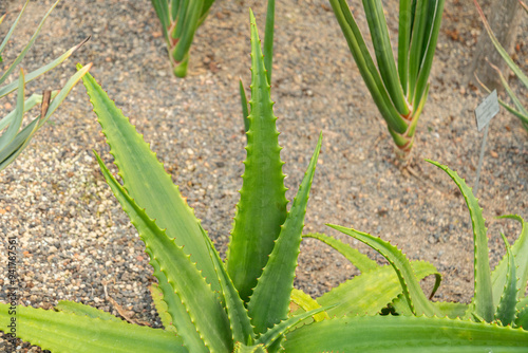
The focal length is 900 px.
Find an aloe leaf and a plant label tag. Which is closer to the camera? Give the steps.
Aloe leaf: pixel (257, 186), depth: about 132.5 cm
Plant label tag: pixel (487, 110), depth: about 179.3 cm
Comparison: 132.5 < 179.3
Answer: aloe leaf
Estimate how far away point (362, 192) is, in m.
1.974
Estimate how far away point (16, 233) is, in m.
1.596
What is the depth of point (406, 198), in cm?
200.5
